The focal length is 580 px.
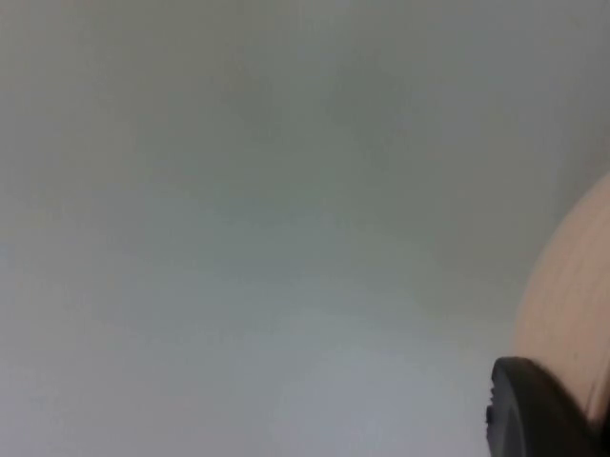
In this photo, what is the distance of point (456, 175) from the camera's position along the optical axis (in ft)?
0.782

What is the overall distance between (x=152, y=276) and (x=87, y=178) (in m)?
0.045

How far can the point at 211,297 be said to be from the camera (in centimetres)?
23.3

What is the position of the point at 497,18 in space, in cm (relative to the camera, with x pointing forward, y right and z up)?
(23.5, 7.5, 8.8)

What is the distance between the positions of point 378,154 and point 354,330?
0.073 meters

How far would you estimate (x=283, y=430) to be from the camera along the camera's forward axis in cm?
24.1

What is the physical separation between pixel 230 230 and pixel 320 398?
0.257 ft

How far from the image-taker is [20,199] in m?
0.223

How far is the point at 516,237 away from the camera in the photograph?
243 millimetres

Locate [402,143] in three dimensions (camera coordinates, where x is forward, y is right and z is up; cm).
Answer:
(23.5, 3.8, 3.9)

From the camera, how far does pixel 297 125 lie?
23.1cm

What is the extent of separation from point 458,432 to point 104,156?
183 millimetres

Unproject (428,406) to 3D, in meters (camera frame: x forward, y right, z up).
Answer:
(0.246, 0.050, -0.070)

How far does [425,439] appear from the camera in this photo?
0.247m

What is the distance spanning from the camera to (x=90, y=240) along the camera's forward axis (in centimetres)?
22.7

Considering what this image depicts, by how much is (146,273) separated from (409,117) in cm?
12.1

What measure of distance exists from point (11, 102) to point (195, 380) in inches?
5.00

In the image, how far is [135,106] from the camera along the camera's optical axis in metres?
0.224
